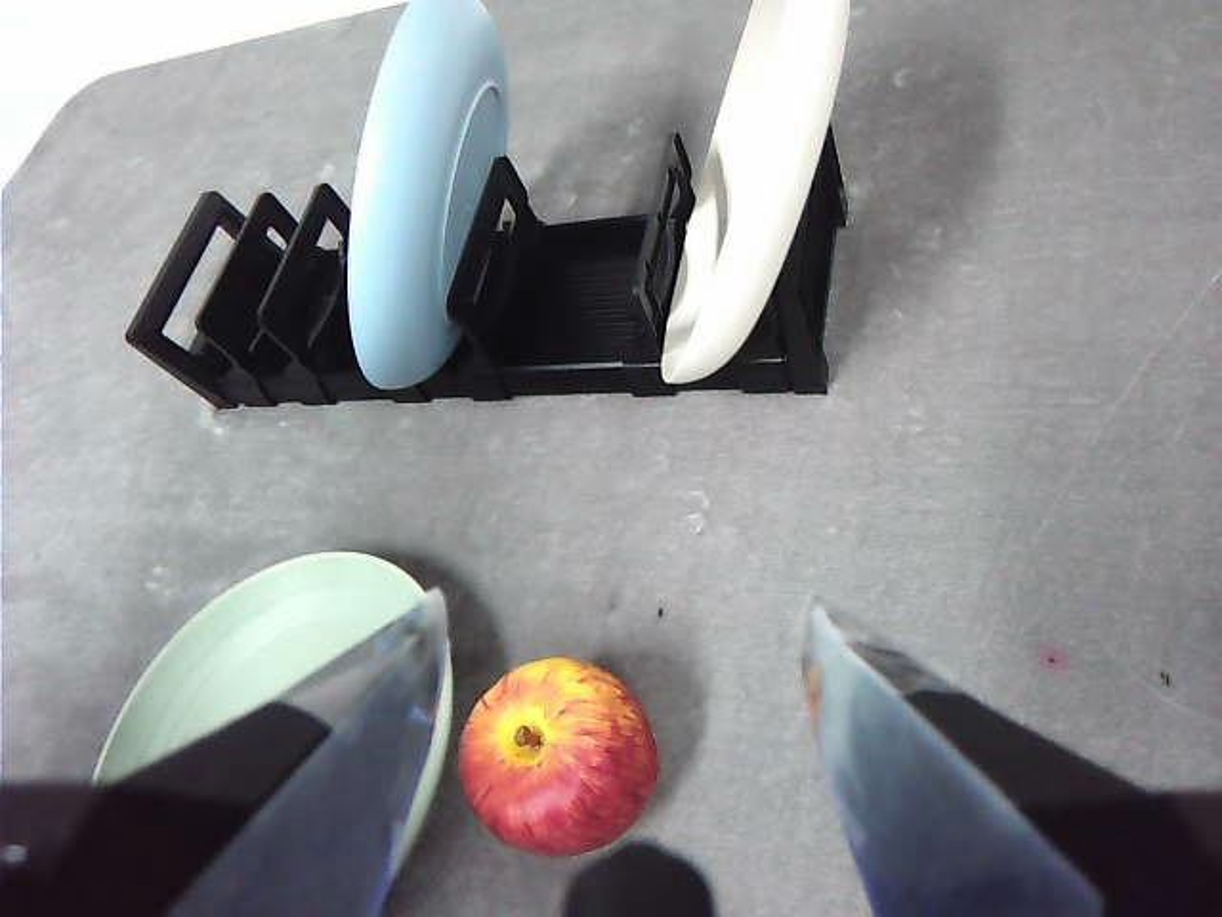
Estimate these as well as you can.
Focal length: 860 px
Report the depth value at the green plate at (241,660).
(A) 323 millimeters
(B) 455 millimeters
(B) 455 millimeters
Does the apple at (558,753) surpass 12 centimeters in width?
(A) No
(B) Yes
(A) No
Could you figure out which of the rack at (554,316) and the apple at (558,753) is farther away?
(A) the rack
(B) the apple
(A) the rack
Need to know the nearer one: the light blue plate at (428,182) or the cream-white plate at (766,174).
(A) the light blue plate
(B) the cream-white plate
(B) the cream-white plate
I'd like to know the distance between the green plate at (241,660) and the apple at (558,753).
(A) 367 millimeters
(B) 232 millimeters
(B) 232 millimeters
